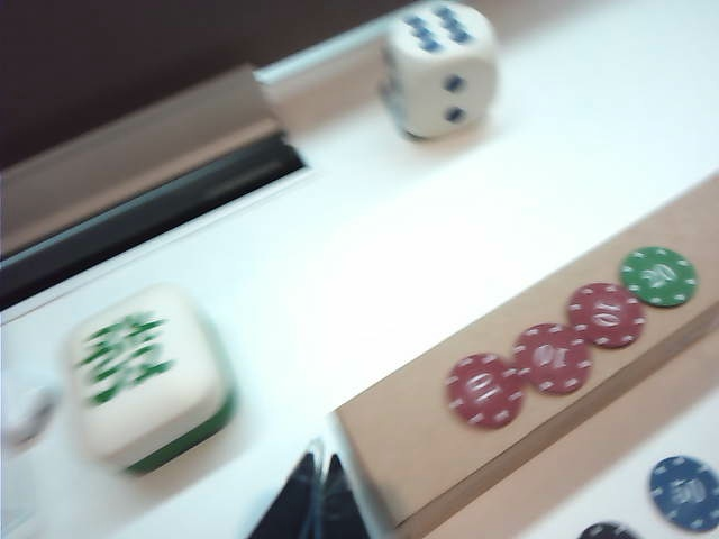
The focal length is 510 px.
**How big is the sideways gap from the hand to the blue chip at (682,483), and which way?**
Right by 0.18 metres.

